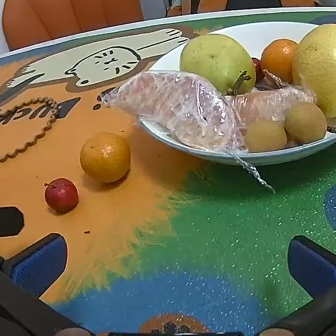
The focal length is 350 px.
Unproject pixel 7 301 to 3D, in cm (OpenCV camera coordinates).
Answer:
(-3.6, 3.0, 6.8)

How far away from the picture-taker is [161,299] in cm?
18.9

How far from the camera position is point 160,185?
0.258m

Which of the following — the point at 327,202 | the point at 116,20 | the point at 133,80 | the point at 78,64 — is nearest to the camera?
the point at 327,202

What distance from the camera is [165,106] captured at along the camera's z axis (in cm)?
24.4

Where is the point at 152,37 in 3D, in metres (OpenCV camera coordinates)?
(-0.024, -0.192, 0.488)

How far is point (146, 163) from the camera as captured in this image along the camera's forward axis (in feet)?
0.920

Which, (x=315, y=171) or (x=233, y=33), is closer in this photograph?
(x=315, y=171)

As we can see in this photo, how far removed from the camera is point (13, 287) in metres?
0.073

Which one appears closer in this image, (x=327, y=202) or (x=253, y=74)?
(x=327, y=202)

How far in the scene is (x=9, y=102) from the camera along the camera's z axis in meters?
0.469

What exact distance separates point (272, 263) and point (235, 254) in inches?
0.89

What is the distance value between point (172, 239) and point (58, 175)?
137mm

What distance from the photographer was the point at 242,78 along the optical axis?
0.247m

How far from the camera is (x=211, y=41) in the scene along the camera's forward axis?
26.6 centimetres

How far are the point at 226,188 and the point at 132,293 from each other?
0.313ft

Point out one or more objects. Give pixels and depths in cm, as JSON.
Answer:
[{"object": "desk", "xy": [259, 219], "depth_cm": 21.1}]

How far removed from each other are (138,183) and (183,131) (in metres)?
0.059
